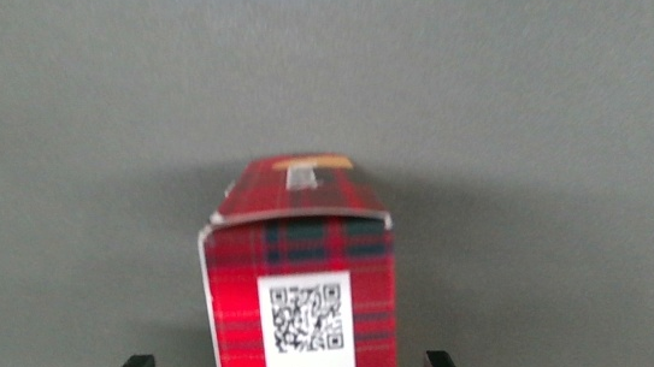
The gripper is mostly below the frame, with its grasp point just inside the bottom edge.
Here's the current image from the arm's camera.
### camera image wise should i go up or down to be aiming at the red cookie box at pixel (300, 321)
Use a full sentence.
In the wrist camera image, pointing straight at the red cookie box at pixel (300, 321) requires the gripper to move up.

